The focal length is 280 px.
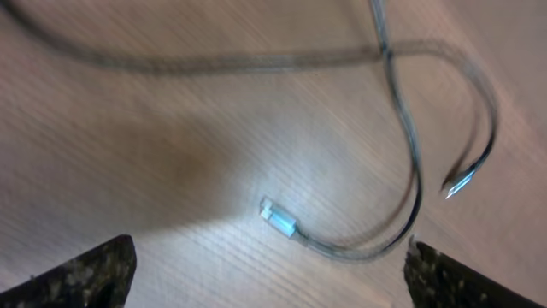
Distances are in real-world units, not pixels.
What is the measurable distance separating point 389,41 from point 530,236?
0.911 ft

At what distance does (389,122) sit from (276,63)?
0.375ft

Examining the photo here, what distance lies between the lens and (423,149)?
0.260 meters

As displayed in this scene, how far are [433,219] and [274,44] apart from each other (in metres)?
0.220

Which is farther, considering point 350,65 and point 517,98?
point 517,98

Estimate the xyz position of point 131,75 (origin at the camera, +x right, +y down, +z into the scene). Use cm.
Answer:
(-9.5, -5.2, 18.3)

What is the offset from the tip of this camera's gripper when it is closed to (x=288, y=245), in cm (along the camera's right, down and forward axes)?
(1.2, 3.8, 12.5)

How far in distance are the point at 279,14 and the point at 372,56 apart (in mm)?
88

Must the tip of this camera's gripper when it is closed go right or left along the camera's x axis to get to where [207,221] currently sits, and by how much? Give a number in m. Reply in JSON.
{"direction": "left", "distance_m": 0.047}

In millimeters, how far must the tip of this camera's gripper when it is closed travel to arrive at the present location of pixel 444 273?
51

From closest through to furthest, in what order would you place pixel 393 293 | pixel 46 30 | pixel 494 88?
pixel 46 30, pixel 393 293, pixel 494 88

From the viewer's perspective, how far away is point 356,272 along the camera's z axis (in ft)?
0.790

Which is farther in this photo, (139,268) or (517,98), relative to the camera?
(517,98)

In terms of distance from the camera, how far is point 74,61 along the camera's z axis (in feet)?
0.566

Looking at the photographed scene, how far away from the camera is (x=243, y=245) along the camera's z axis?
209 millimetres

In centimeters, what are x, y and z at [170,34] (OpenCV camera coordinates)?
(-7.1, -8.2, 18.9)

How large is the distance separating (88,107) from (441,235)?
31.8 cm

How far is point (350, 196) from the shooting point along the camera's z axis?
0.237 meters

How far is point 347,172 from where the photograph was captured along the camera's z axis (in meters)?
0.235

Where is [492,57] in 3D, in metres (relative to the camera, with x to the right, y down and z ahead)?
(0.223, -0.099, 0.281)

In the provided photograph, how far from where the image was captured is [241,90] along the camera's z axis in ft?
0.674

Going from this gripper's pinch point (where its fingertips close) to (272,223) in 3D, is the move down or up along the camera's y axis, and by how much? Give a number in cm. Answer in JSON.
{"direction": "down", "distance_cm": 2.0}

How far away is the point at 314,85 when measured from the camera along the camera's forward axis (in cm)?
22.4

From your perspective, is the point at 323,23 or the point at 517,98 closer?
the point at 323,23

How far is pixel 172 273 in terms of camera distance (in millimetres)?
194

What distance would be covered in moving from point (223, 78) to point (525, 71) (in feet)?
0.983

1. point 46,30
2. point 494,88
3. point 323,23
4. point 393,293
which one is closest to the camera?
point 46,30
